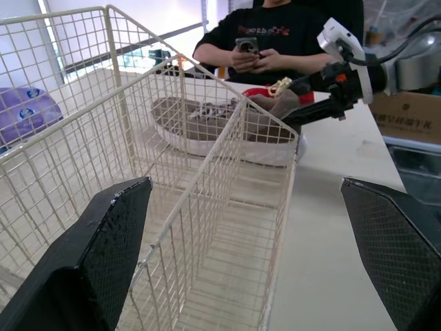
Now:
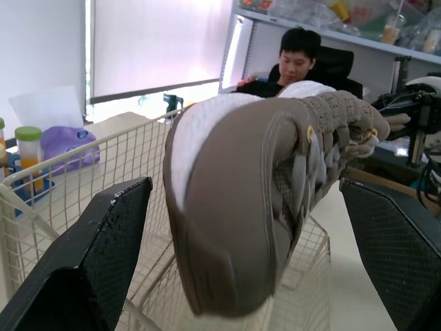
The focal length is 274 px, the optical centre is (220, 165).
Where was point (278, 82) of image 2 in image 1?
[264, 5]
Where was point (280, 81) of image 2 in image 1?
[265, 4]
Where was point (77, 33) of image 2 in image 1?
out of view
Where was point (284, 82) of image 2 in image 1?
[270, 4]
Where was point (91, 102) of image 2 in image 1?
[65, 69]
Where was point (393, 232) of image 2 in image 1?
on the gripper
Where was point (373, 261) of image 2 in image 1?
on the gripper
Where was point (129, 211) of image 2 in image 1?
on the gripper
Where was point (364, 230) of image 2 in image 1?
on the gripper
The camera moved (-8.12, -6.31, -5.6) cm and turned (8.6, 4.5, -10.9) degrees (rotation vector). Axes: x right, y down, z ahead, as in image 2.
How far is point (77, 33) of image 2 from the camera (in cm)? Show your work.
Match in image 1: out of view, so can't triangulate
Estimated depth: about 88.5 cm
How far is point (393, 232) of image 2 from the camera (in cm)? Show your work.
Match in image 1: it moves with the camera, so can't triangulate
Estimated depth: about 7.1 cm
